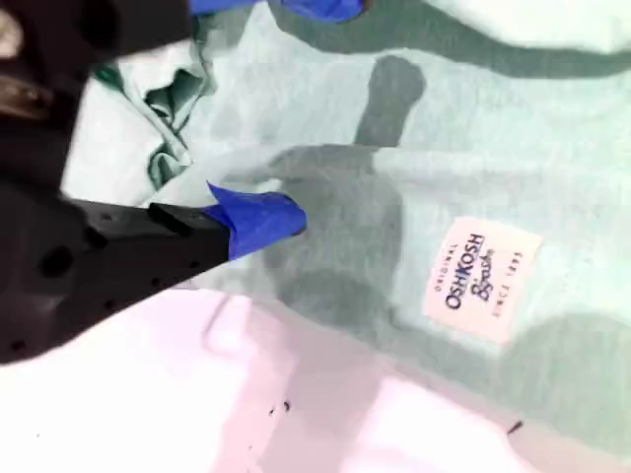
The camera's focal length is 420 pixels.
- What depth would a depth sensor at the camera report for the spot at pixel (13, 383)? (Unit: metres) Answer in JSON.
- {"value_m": 0.259}
